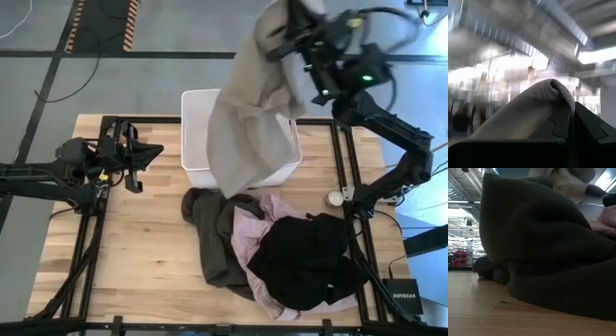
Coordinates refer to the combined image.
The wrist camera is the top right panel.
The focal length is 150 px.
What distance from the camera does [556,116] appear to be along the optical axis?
7.5cm

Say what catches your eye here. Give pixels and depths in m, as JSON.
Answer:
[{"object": "beige-tan garment", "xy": [551, 91], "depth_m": 0.101}]

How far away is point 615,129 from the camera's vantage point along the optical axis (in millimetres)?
60

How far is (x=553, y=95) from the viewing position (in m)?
0.101

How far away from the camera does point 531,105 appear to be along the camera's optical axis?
10.7cm

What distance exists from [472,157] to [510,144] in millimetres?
10

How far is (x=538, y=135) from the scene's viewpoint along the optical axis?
59mm

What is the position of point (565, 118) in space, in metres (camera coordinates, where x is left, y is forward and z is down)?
(-0.017, 0.073, 0.017)

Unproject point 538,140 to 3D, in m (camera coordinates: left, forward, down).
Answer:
(-0.002, 0.035, 0.013)

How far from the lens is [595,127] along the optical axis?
62 mm

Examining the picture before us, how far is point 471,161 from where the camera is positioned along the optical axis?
39mm

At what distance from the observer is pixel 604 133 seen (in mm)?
57

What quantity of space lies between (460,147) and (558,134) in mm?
35
